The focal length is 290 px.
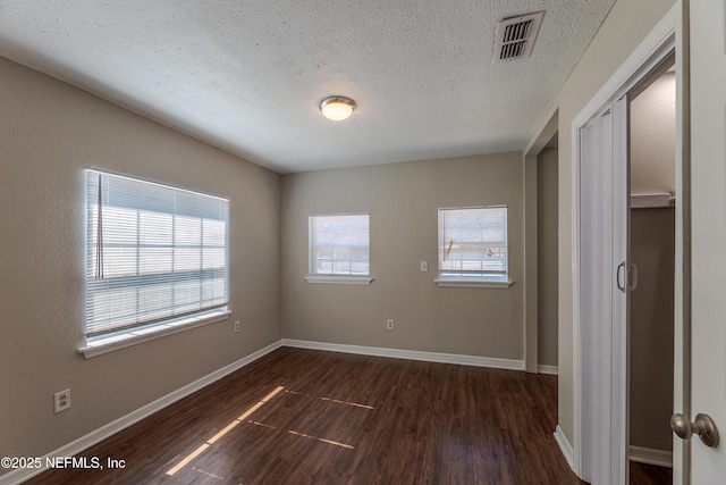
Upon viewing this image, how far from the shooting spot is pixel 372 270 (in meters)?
3.80

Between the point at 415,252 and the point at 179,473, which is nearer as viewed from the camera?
the point at 179,473

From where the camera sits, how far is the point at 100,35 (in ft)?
4.92

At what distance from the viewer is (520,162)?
3.31 m

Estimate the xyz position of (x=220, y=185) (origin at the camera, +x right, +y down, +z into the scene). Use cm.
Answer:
(-156, -62, 317)

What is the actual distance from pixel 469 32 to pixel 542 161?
227 centimetres

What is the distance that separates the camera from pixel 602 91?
1.41 meters

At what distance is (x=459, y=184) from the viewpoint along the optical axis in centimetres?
350

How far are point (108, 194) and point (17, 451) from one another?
5.37ft

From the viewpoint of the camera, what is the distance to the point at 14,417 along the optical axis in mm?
1663

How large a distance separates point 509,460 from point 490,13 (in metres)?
2.57

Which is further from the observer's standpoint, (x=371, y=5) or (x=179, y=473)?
(x=179, y=473)

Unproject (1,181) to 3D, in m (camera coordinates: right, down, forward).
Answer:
(-2.04, -0.35, 1.63)

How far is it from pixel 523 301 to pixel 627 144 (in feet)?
7.58

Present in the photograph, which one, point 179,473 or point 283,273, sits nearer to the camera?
point 179,473

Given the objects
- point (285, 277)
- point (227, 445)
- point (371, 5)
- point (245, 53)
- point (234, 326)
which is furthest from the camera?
point (285, 277)

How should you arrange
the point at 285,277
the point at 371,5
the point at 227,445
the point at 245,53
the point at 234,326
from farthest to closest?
the point at 285,277, the point at 234,326, the point at 227,445, the point at 245,53, the point at 371,5

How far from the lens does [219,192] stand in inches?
124

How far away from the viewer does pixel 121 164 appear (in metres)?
2.24

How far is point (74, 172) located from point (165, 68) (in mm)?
961

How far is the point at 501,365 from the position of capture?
131 inches

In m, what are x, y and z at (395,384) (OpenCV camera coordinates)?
(0.33, 1.44, 2.94)

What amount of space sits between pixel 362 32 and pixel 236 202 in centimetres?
251
